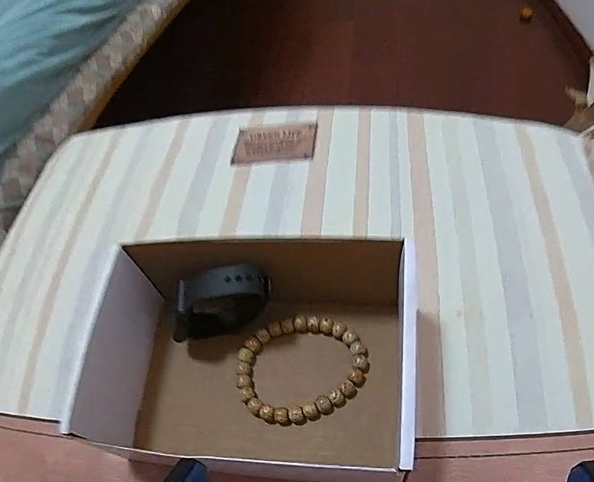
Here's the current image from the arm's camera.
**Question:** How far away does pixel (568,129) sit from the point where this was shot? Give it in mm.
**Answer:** 743 mm.

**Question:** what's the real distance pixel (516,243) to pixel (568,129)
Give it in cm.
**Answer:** 60.9 cm.

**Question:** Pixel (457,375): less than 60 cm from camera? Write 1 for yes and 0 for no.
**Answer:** 1

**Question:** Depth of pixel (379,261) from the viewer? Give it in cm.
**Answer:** 24.9 cm.

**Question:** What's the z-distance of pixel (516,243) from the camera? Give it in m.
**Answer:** 0.301 m.

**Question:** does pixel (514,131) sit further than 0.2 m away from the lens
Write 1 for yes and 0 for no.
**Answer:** 1

